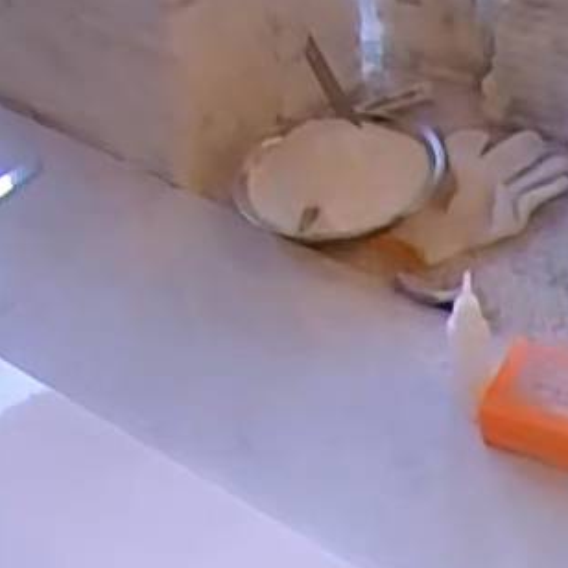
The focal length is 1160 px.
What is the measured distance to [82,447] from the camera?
702 mm

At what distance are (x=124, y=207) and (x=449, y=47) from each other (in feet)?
0.995

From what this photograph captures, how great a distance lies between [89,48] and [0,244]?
164 millimetres

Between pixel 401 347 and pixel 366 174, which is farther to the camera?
pixel 366 174

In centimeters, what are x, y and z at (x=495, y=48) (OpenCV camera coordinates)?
(17.2, -19.2, 93.8)

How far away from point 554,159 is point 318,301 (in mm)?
235

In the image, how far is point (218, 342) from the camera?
0.780m

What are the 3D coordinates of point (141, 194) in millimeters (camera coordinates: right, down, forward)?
(-111, -70, 924)

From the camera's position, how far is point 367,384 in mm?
727

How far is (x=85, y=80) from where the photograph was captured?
3.063ft

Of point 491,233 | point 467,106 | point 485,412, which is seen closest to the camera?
point 485,412

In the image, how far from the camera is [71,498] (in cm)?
67.6

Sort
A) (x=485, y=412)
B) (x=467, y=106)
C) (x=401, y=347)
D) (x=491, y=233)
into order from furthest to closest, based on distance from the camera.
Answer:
(x=467, y=106), (x=491, y=233), (x=401, y=347), (x=485, y=412)

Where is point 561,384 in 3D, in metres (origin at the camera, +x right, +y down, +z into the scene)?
(0.161, 0.058, 0.660)

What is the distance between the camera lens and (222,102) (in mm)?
928

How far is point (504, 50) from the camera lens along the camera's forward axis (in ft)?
3.046

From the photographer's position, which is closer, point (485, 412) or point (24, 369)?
point (485, 412)

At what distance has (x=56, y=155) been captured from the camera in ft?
3.262

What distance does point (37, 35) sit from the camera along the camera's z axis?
94.3 cm

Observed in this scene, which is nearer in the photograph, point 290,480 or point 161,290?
point 290,480

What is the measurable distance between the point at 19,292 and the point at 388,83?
0.385 metres

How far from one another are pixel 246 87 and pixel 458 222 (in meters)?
0.226

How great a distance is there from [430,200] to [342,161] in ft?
0.253
